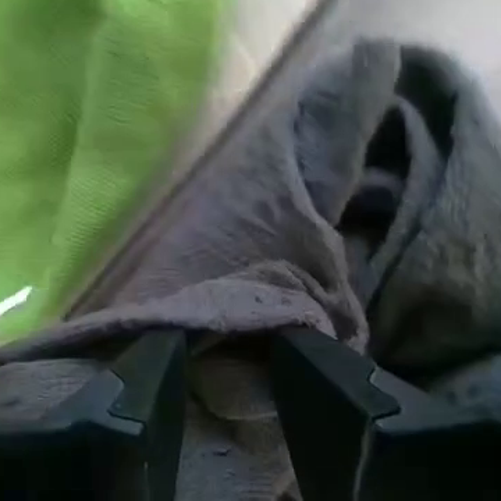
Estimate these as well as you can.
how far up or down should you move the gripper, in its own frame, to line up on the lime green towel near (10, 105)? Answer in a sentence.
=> The up/down offset of the lime green towel near (10, 105) from the tool axis, in the end effector's frame, is 4.8cm up.
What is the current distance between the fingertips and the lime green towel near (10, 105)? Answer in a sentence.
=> The Euclidean distance from the gripper fingertips to the lime green towel is 13.2cm.
